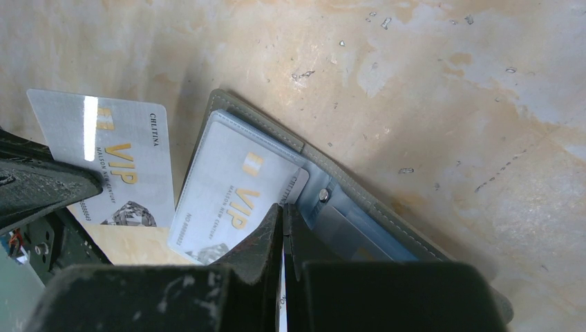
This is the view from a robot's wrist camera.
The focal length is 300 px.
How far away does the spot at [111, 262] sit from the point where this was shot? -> 26.5 cm
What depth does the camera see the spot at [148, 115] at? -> 13.0 cm
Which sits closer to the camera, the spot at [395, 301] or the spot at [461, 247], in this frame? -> the spot at [395, 301]
